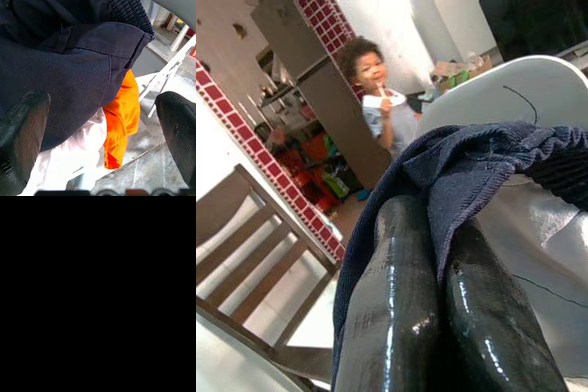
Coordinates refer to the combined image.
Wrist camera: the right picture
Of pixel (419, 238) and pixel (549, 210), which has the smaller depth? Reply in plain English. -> Comparing pixel (419, 238) and pixel (549, 210), the smaller distance from the camera belongs to pixel (419, 238).
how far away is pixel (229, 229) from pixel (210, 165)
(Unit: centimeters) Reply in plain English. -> The distance from pixel (210, 165) to pixel (229, 229) is 20.4 cm.
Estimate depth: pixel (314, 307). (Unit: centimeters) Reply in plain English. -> Pixel (314, 307) sits 94.9 cm from the camera.
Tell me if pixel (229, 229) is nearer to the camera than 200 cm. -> Yes.
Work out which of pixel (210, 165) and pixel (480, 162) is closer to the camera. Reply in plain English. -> When pixel (210, 165) and pixel (480, 162) are compared by distance to the camera, the closer is pixel (480, 162).
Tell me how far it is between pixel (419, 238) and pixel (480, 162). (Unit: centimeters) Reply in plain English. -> Measured in 3D, the distance from pixel (419, 238) to pixel (480, 162) is 2.5 cm.
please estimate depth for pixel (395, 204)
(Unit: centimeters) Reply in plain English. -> The depth of pixel (395, 204) is 8.8 cm.
